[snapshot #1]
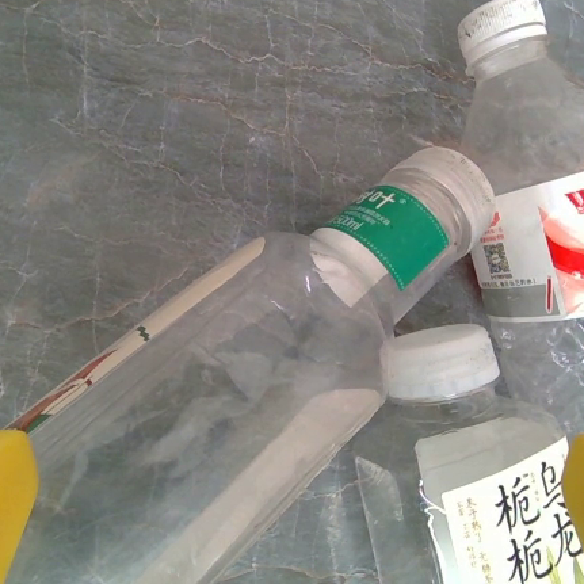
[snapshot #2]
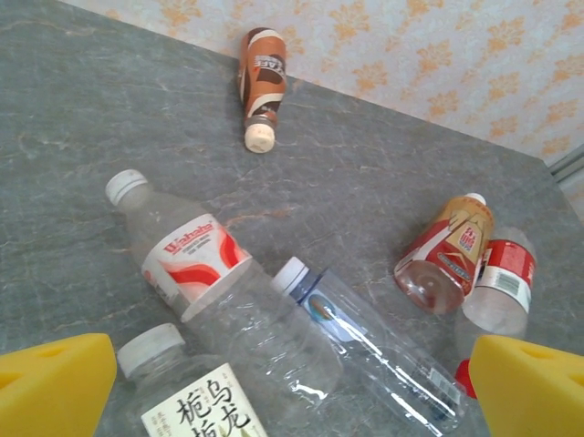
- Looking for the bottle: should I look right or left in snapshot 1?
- Left.
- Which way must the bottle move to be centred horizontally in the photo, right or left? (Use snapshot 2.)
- Left.
